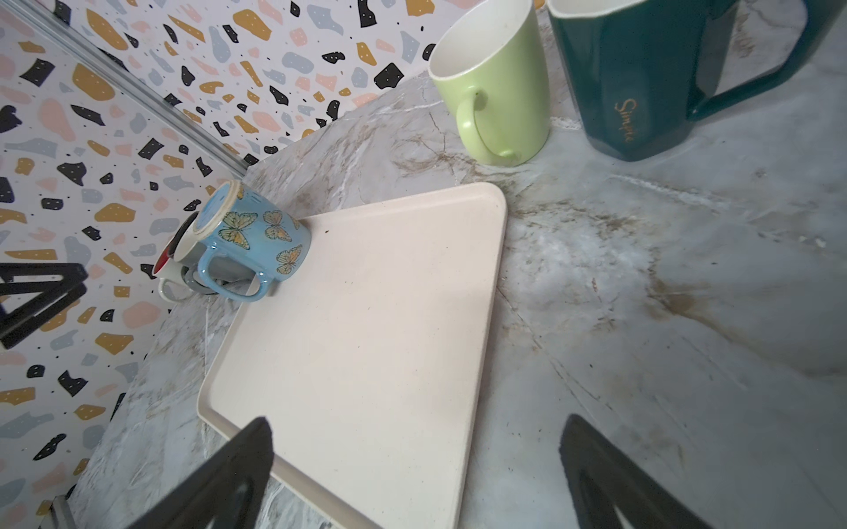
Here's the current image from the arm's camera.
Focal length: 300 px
Cutting away the image from the bottom up, is the dark teal mug at x=642, y=52 gone before the blue butterfly mug at x=245, y=232?
A: no
B: yes
A

Quick one: tapping the blue butterfly mug at x=245, y=232 to move it farther from the dark teal mug at x=642, y=52. left or right side, as seen in the image?
A: right
B: left
A

Would a leftward swipe starting at the blue butterfly mug at x=245, y=232, as seen by the camera, head toward the dark teal mug at x=642, y=52?
A: no
B: yes
A

Does a band rising from the image's bottom edge touch the blue butterfly mug at x=245, y=232 before it touches the handle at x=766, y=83?
A: yes
B: no
A

